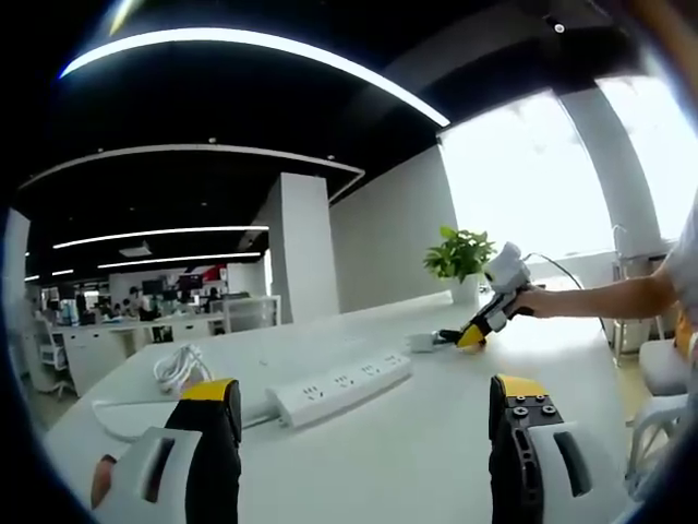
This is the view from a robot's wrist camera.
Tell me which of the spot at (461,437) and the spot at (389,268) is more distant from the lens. The spot at (389,268).
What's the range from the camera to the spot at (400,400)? 0.25 meters.
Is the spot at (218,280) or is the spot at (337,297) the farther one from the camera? The spot at (218,280).
